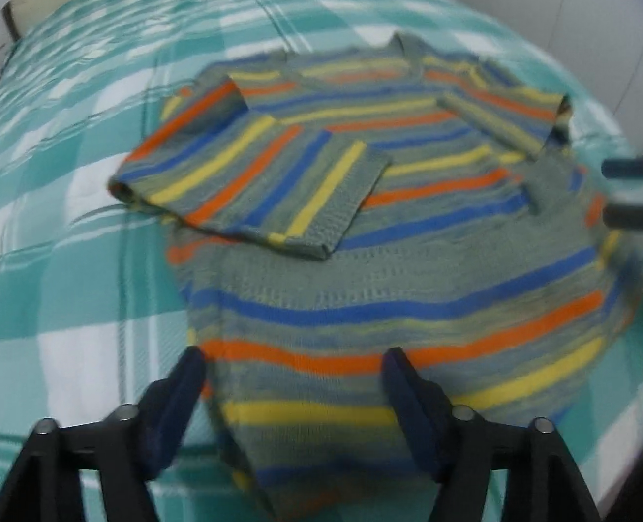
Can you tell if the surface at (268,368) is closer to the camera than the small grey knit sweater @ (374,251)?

yes

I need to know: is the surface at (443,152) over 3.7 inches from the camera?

yes

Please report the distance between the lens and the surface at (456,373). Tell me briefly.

Measured from the camera, the surface at (456,373) is 0.125 meters away.

